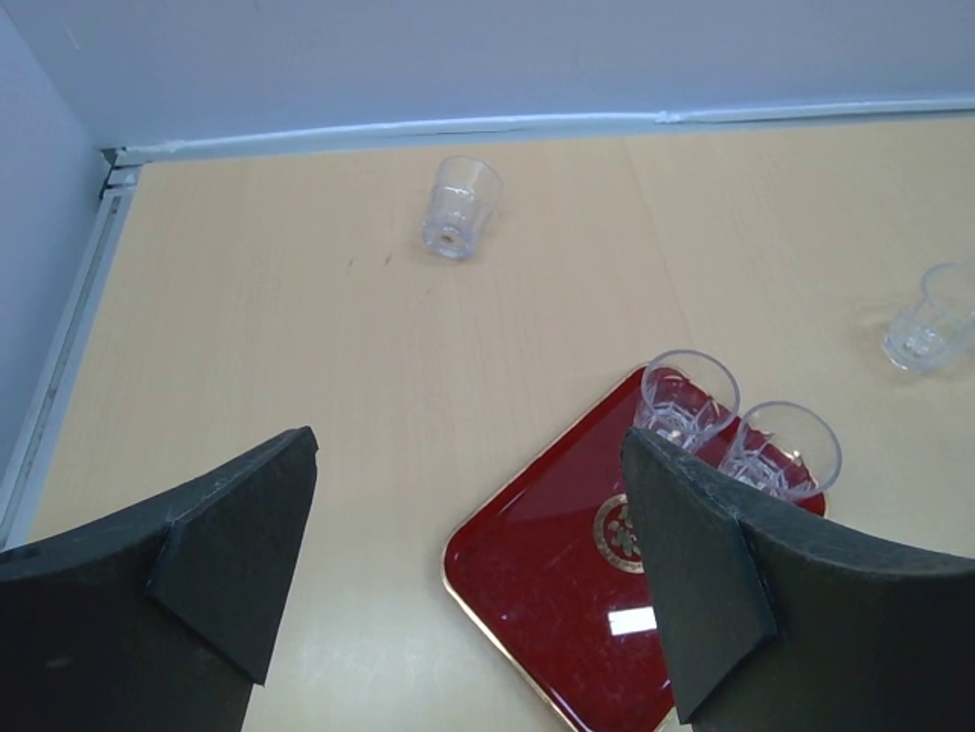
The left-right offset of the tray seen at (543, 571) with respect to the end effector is 4.0 cm right.
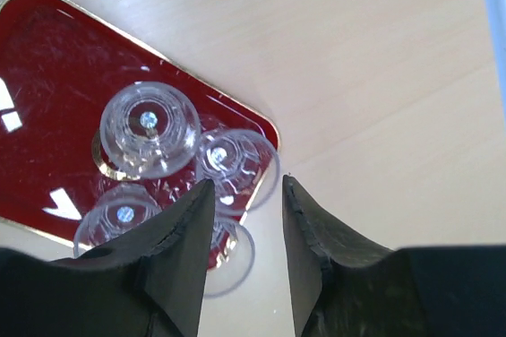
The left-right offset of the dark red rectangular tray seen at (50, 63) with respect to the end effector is 14.9 cm left.
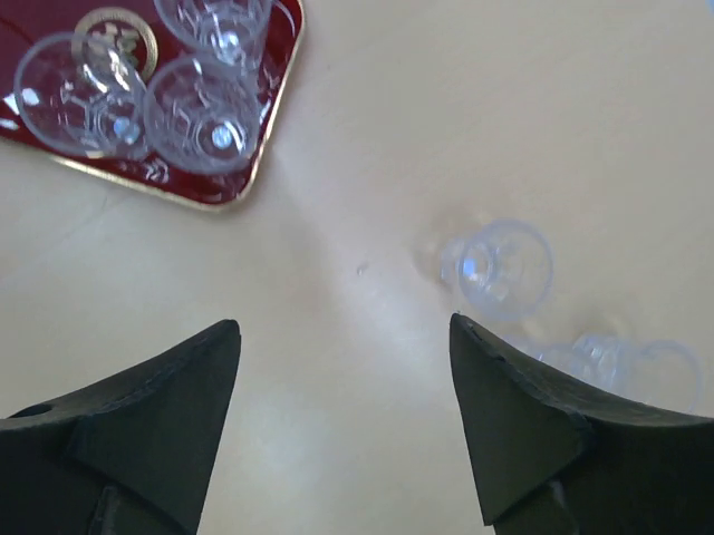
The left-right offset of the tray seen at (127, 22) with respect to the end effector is 15.2 cm left.
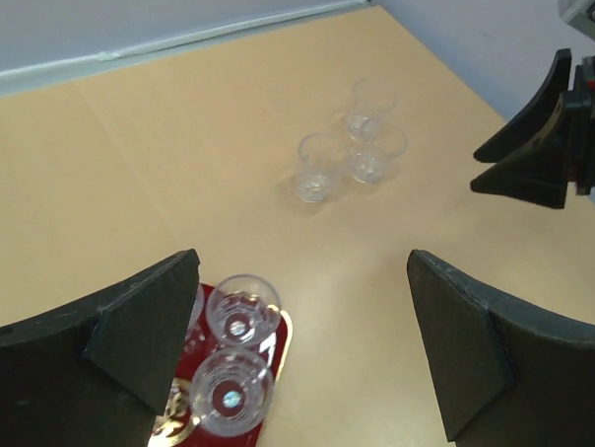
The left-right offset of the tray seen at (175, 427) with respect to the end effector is 11.7 cm left.
